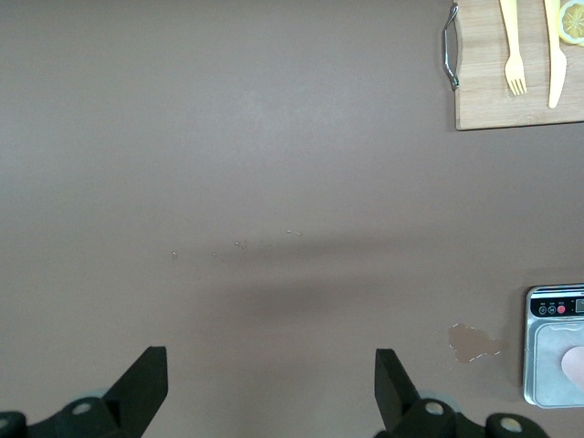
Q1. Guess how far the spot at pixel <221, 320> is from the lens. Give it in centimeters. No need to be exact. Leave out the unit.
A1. 59

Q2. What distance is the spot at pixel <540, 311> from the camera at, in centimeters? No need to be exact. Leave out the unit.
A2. 56

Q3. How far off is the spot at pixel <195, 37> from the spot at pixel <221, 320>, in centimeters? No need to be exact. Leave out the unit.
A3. 44

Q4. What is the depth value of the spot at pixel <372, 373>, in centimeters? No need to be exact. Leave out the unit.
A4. 60

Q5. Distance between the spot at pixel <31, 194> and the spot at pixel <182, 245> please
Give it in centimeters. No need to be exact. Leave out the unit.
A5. 25

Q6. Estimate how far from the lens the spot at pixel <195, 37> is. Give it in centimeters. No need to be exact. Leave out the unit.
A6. 52

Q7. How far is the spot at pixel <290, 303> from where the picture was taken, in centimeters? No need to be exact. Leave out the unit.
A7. 58

